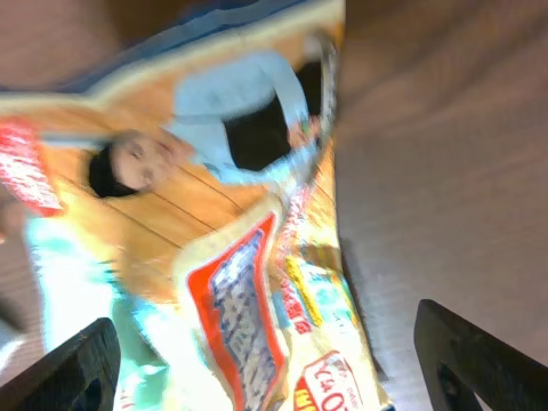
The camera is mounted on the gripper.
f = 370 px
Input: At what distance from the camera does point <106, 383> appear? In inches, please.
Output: It's roughly 3.4 inches from the lens.
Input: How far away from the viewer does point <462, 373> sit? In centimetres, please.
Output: Estimated at 7.6 centimetres.
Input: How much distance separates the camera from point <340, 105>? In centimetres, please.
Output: Estimated at 16.1 centimetres.
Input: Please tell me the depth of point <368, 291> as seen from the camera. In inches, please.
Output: It's about 7.5 inches away.
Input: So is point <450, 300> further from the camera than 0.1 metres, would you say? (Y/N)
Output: Y
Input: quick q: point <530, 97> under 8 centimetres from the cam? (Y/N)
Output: N
